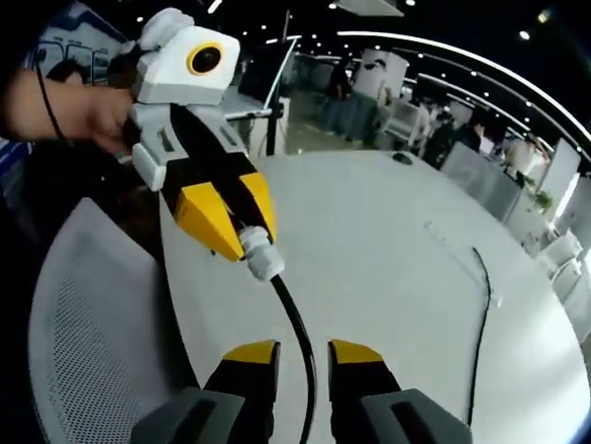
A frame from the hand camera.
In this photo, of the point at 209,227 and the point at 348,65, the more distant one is the point at 348,65.
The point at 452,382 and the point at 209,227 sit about 387 millimeters from each other.
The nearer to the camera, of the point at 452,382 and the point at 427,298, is the point at 452,382.
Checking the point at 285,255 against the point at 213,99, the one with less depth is the point at 213,99.
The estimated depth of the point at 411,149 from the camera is 2571 millimeters.
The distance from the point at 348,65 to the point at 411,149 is 2322 millimeters.
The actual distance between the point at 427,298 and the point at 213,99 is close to 426 millimeters.
